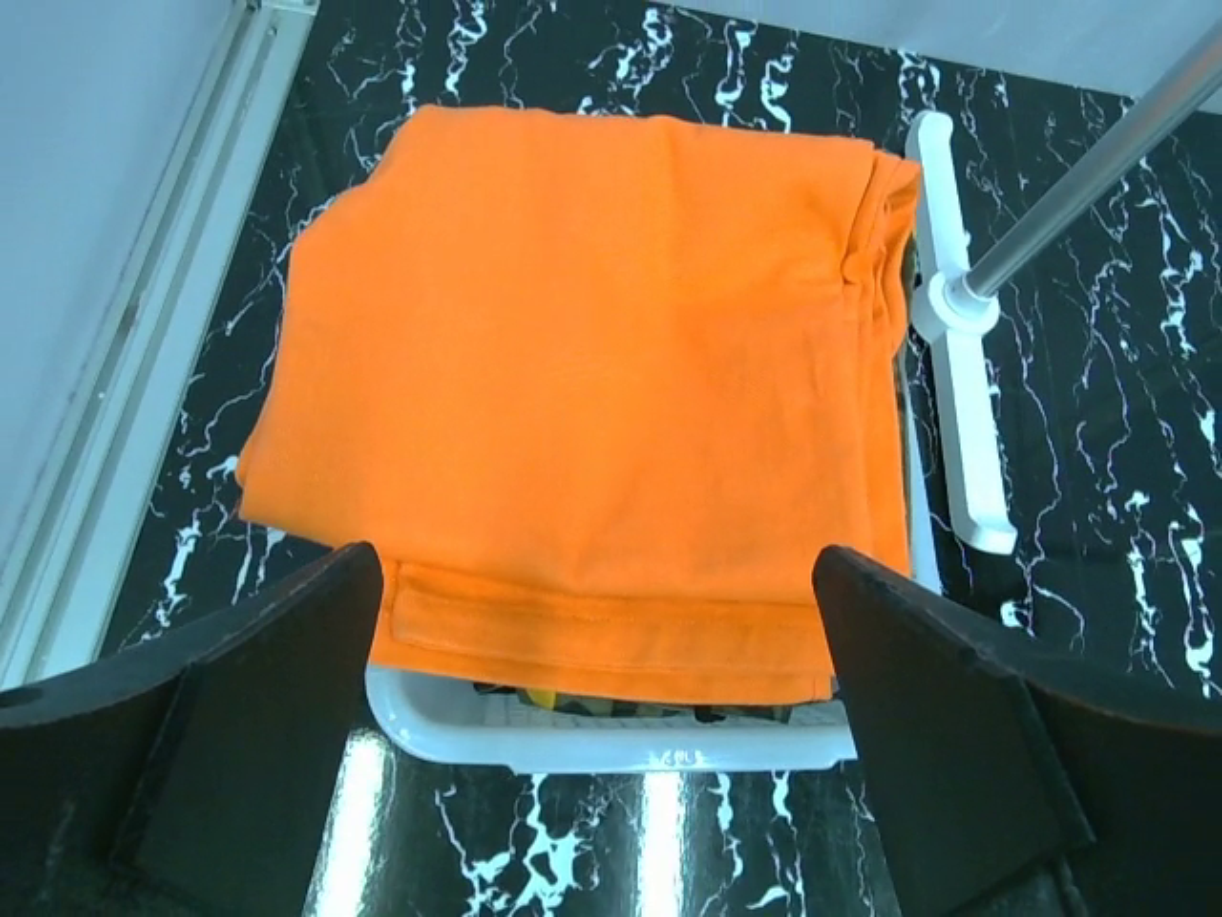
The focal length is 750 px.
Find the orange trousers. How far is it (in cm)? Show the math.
Location: (592, 362)
Edge pixels: (272, 387), (898, 423)
Apparent span = √((898 − 272)² + (423 − 387)²) = 627 px
True span ≈ 27.9 cm
Distance = focal length × true span ÷ apparent span = 750 × 27.9 ÷ 627 = 33.4 cm
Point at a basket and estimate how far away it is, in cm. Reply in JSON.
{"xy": [629, 749], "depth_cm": 31.4}
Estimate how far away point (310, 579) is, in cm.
11.8
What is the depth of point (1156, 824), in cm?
6.0
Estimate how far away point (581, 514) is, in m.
0.321
